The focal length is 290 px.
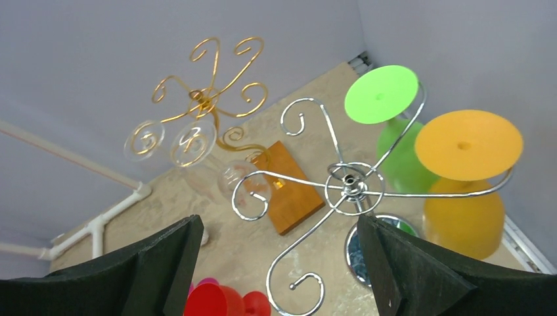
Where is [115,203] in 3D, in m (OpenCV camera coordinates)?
(-0.544, 0.133, 0.916)

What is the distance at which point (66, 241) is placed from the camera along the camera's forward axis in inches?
34.83

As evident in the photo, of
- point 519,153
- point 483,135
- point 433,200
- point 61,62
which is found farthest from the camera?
point 61,62

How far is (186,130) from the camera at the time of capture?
37.2 cm

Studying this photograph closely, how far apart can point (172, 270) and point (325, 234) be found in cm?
51.5

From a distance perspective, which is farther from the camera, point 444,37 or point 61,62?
point 61,62

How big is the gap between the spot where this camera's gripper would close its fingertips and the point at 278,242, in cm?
50.4

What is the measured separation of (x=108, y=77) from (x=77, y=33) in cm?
10.2

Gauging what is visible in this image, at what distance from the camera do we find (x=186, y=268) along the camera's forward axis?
0.126m

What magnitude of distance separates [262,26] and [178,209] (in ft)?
1.710

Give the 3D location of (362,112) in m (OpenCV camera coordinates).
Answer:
(0.080, -0.050, 0.291)

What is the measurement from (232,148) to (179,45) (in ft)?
0.923

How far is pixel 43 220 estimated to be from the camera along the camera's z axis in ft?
2.874

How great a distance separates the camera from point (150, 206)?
839mm

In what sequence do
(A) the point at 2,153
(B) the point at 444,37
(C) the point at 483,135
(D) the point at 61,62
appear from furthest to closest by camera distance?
1. (A) the point at 2,153
2. (D) the point at 61,62
3. (B) the point at 444,37
4. (C) the point at 483,135

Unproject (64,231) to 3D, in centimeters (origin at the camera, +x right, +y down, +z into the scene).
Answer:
(-73.4, 23.1, 94.0)

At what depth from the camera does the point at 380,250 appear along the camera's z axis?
11.5cm

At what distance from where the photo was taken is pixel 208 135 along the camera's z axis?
35.2cm

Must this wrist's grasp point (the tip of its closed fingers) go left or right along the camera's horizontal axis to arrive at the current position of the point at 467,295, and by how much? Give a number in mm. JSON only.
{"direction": "right", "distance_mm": 43}

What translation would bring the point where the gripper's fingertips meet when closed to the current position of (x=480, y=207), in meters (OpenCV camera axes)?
(0.185, 0.016, 0.115)

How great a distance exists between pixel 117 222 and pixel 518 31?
99.7 cm

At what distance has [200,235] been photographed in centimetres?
14.9

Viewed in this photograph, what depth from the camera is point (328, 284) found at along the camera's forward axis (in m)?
0.549

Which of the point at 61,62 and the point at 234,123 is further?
the point at 234,123

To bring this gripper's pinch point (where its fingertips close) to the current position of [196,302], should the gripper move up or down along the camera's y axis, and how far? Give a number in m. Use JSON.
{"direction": "down", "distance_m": 0.209}

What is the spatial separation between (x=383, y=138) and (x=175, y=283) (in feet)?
0.960
